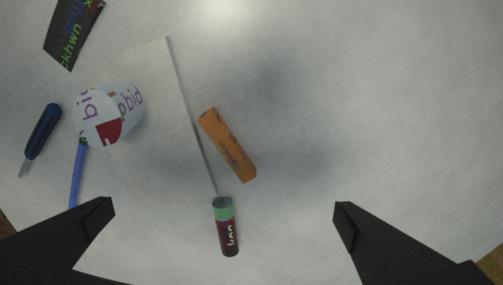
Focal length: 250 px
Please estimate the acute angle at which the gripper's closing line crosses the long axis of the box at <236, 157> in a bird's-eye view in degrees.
approximately 60 deg

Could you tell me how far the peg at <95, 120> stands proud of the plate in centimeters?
approximately 3.9 centimetres

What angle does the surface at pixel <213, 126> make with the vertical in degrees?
approximately 90 deg

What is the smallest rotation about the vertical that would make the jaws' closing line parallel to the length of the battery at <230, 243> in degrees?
approximately 87 deg

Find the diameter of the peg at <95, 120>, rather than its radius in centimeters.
approximately 4.0 centimetres

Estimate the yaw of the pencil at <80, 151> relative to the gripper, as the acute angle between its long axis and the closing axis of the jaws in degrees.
approximately 58 deg

